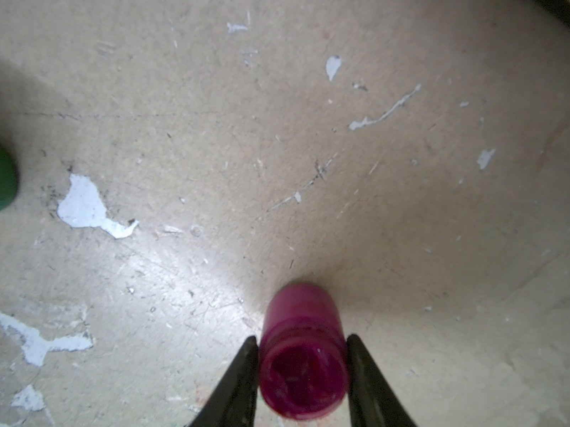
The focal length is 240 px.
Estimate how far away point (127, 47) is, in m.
0.09
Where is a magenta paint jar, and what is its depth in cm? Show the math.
Pixel: (302, 347)
Endpoints: (259, 351), (346, 351)
Size in the image = 346 − 259 = 87 px
Physical size ≈ 2.9 cm
Distance from the camera = focal length × physical size / size in the image = 240 × 2.9 / 87 = 8.0 cm
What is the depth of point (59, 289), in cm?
10.5
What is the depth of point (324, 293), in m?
0.10
